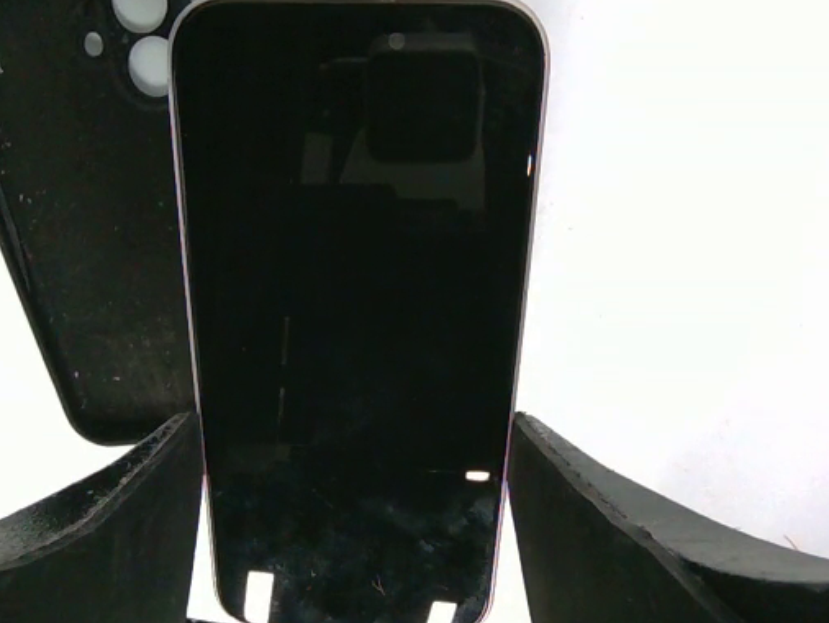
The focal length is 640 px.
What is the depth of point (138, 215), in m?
0.204
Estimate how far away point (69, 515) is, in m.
0.087
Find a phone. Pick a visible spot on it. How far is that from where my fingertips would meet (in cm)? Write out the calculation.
Where the fingertips would meet: at (359, 431), depth ≈ 14.9 cm
Phone: at (359, 131), depth ≈ 12.4 cm
Forward = object depth - fingertip depth = 12.4 - 14.9 = -2.5 cm
Right of the fingertips ≈ 0.0 cm
Down from the fingertips ≈ -6.1 cm
Straight-line distance = sqrt(forward^2 + right^2 + down^2) = sqrt((-2.5)^2 + 0.0^2 + (-6.1)^2) = 6.6 cm
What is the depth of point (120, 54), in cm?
18.8
